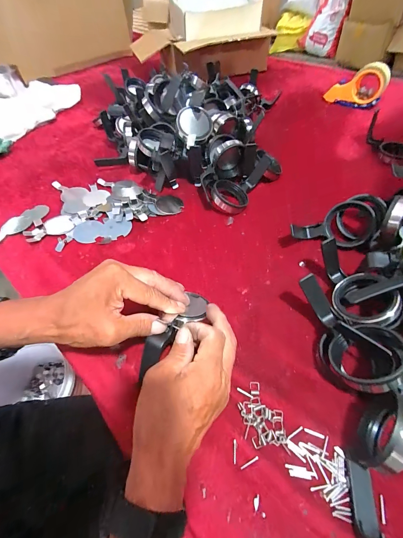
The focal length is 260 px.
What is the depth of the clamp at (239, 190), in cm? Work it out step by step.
Endpoints: (210, 200), (271, 162)
True size ≈ 14.3 cm
Size in pixels = √((271 - 210)² + (200 - 162)²) = 72 px
Distance from the camera = focal length × true size / size in pixels = 260 × 14.3 / 72 = 51.6 cm
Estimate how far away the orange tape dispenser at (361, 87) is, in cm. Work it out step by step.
Endpoints: (326, 102), (387, 64)
True size ≈ 21.2 cm
Size in pixels = √((387 - 326)² + (102 - 64)²) = 72 px
Distance from the camera = focal length × true size / size in pixels = 260 × 21.2 / 72 = 76.6 cm
